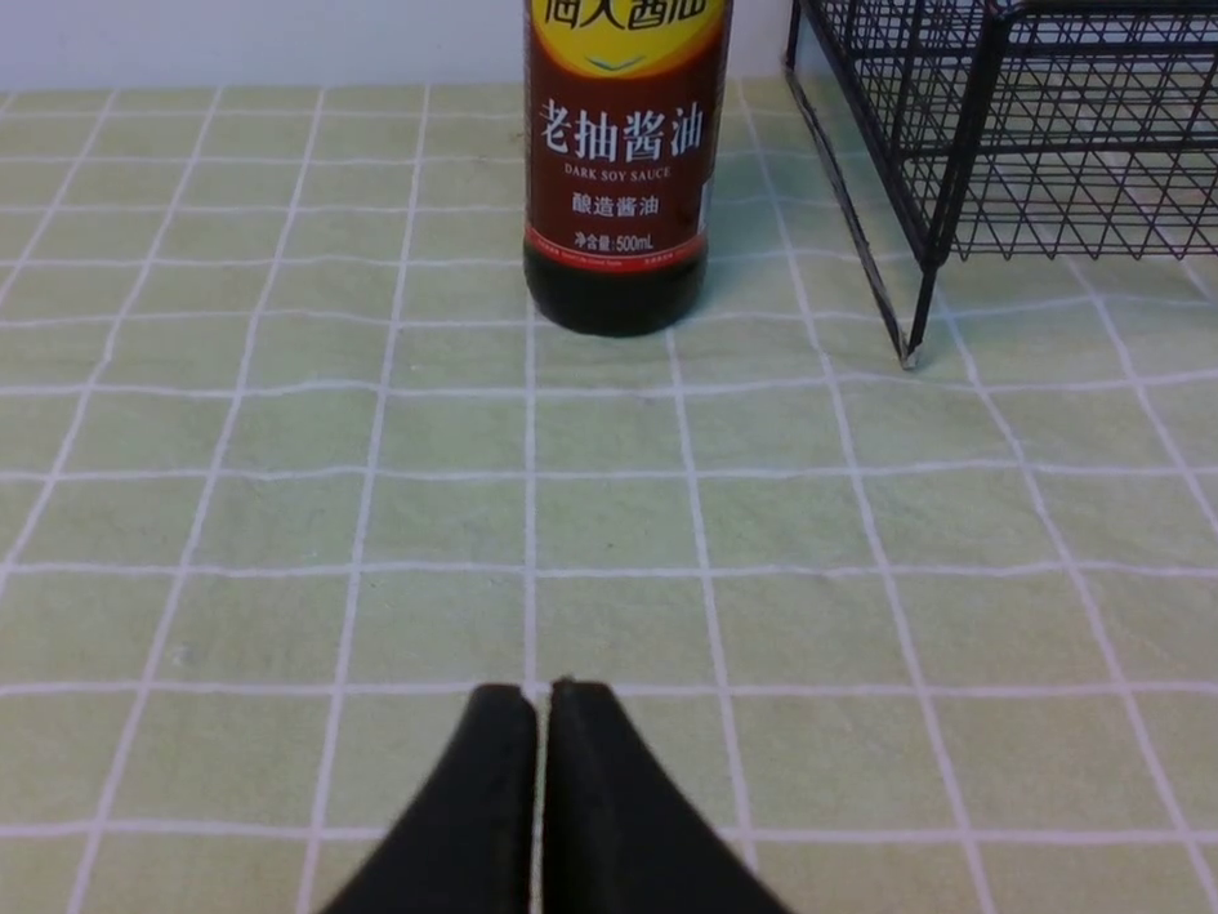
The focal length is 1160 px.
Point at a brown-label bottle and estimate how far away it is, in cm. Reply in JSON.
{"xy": [628, 56], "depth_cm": 33.3}
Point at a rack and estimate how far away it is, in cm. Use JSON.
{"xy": [1125, 172], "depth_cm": 46.3}
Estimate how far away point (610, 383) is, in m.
0.387
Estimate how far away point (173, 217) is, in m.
0.467
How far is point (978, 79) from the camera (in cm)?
32.0
